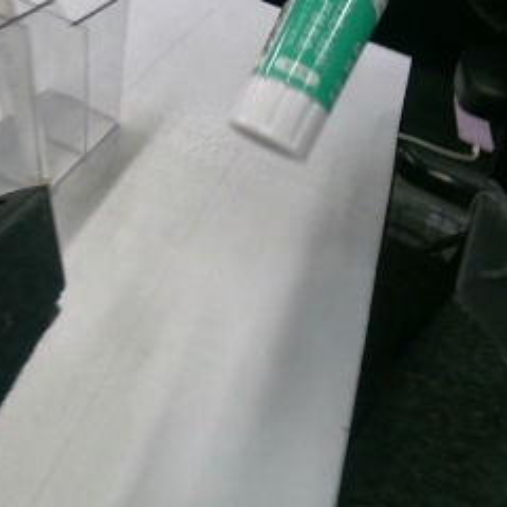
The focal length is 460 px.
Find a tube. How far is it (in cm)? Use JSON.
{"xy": [322, 32], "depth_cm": 12.1}
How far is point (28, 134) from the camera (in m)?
0.209
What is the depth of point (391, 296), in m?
0.288
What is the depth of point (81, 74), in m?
0.227
